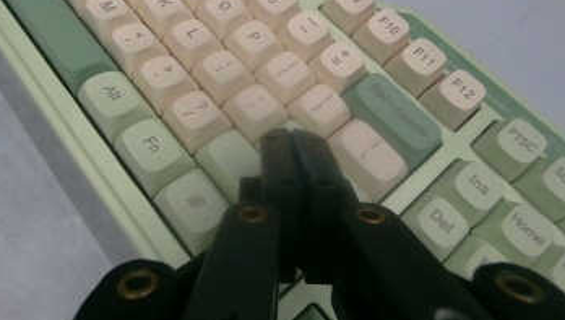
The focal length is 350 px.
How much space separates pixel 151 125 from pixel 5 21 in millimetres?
76

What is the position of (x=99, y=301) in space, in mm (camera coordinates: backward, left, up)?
(-54, 29, -22)

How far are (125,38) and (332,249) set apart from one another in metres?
0.102

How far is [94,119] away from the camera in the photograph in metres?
0.114

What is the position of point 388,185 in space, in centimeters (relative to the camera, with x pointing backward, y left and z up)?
(-12.0, -3.5, -0.9)

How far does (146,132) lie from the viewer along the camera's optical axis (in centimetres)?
11.0

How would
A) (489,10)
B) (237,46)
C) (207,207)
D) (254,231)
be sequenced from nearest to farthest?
(254,231)
(207,207)
(237,46)
(489,10)

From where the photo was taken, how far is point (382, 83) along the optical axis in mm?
132

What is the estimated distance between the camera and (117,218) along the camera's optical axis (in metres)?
0.106

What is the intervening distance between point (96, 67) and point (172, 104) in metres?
0.031

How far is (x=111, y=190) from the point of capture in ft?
0.353

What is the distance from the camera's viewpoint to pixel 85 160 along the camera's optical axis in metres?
0.110

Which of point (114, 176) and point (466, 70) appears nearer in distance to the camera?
point (114, 176)

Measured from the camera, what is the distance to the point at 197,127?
4.44 inches

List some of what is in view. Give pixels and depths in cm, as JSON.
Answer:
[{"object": "keys", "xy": [202, 60], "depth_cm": 12.6}]

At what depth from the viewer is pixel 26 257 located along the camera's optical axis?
112 mm

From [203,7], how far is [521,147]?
0.423ft

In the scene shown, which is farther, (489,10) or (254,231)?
(489,10)
